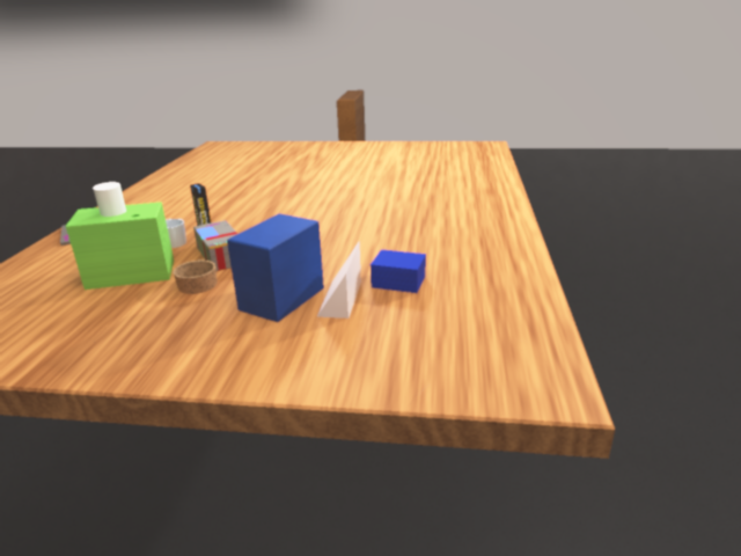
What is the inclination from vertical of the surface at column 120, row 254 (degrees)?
0
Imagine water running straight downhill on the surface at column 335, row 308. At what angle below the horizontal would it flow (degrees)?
90
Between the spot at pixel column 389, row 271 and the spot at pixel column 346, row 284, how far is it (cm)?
7
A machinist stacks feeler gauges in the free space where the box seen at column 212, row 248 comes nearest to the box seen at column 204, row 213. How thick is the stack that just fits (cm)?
1
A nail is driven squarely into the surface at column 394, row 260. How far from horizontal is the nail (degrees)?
90
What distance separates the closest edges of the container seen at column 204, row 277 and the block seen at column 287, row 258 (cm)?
5
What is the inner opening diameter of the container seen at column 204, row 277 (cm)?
4
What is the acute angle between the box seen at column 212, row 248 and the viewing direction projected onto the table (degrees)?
28
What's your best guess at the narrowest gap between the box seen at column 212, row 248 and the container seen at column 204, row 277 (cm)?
1
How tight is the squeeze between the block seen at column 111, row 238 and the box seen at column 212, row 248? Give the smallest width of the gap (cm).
3
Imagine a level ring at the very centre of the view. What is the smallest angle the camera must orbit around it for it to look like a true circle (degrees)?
63
